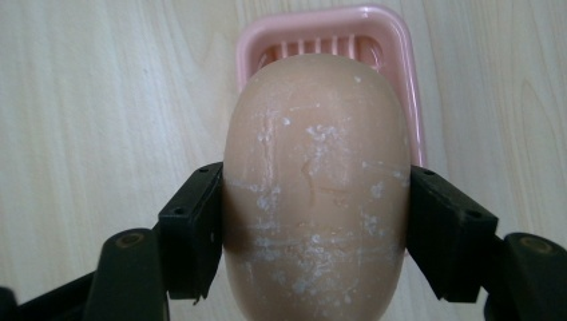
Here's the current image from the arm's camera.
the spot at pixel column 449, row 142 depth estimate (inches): 7
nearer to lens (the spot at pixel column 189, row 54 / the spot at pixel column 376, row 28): spot at pixel column 376, row 28
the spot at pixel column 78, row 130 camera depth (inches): 7
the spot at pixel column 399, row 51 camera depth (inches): 5
